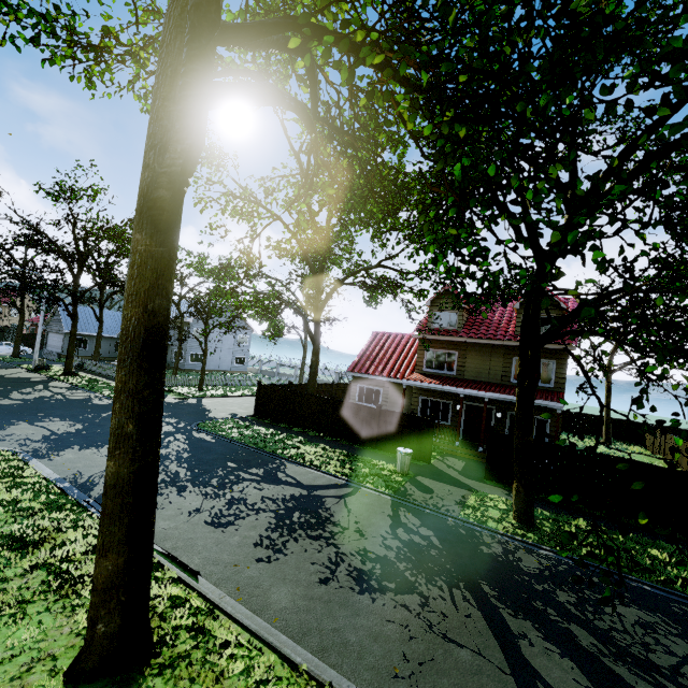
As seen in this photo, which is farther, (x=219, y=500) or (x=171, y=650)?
(x=219, y=500)

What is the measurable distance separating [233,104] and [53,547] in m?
9.15

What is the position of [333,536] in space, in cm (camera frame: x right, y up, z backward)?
(-26, -494, -880)

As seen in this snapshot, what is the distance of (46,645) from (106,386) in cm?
2531

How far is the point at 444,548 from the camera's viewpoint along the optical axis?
8.90 m

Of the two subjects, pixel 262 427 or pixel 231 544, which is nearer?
pixel 231 544

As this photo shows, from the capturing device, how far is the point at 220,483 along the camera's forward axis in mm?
11266

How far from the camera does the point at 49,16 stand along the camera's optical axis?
6.75 metres

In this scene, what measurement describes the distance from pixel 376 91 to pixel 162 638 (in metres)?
8.23

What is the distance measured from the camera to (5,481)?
9578 mm

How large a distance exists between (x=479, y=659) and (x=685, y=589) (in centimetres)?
673

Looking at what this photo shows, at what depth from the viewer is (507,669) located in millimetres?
5484

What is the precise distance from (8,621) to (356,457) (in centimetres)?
1198

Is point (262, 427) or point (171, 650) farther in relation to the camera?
point (262, 427)

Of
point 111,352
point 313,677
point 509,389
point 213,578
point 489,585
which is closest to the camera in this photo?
point 313,677

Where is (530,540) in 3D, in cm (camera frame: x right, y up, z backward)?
(540, -569, -997)

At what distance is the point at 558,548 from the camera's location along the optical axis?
955cm

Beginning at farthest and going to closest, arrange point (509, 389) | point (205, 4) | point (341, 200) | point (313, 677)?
point (509, 389), point (341, 200), point (313, 677), point (205, 4)

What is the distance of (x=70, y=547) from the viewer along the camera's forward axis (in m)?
7.04

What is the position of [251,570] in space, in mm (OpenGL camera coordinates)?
(-1927, -4689, -7129)

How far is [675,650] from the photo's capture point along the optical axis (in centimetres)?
631

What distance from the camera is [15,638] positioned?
4.89 m

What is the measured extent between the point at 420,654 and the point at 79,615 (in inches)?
215
